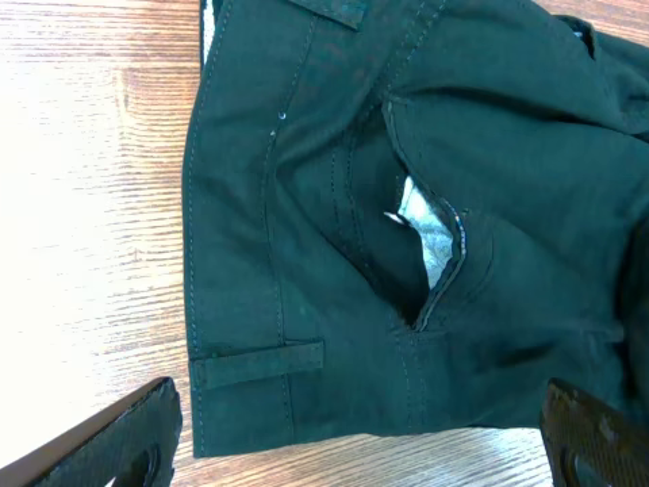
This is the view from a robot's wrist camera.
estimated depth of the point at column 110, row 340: 18.6 centimeters.
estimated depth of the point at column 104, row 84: 18.7 centimeters.
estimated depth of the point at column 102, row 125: 18.6 centimeters.
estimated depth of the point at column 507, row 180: 22.6 centimeters.
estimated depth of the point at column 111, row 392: 18.6 centimeters.
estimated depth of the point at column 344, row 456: 21.8 centimeters.
